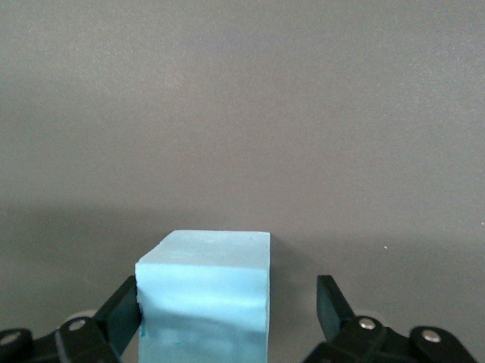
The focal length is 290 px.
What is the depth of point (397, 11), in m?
0.169
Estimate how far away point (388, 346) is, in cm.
9.8
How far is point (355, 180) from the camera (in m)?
0.180
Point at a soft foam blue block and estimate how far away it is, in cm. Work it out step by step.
Location: (202, 281)
Edges: (138, 296), (268, 296)
Apparent span = 268 − 138 = 130 px
Actual span ≈ 5.9 cm
Depth = focal length × actual span ÷ apparent span = 290 × 5.9 ÷ 130 = 13.2 cm
